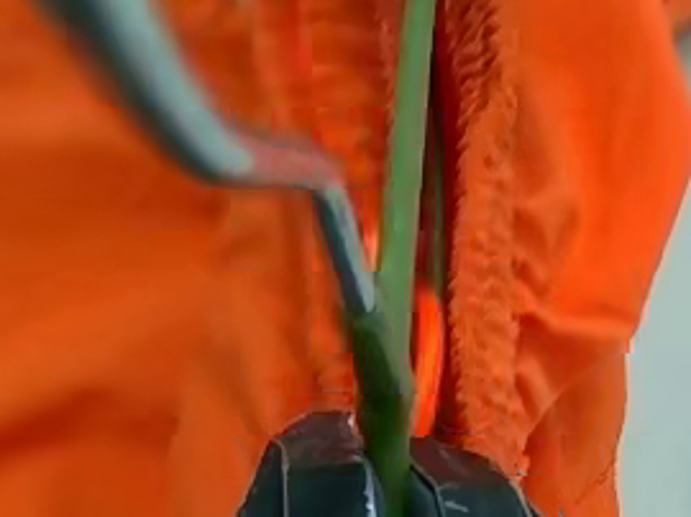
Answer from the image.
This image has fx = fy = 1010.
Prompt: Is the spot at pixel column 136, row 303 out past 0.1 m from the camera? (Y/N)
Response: Y

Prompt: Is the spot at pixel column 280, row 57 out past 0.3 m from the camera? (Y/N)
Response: N

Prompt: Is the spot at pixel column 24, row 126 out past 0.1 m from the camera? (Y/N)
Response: Y

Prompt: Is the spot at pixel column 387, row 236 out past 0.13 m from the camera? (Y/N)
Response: N

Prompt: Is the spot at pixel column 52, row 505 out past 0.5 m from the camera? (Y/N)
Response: N

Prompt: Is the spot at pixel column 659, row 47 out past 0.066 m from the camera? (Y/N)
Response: Y

